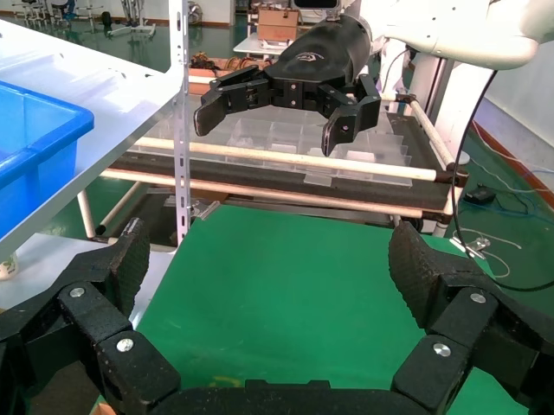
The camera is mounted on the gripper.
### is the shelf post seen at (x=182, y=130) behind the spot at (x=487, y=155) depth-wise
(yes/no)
No.

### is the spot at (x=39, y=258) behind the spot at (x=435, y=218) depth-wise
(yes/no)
No.

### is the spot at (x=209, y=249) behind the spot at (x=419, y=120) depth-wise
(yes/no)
No.

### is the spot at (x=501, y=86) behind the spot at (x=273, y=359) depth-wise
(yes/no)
Yes.

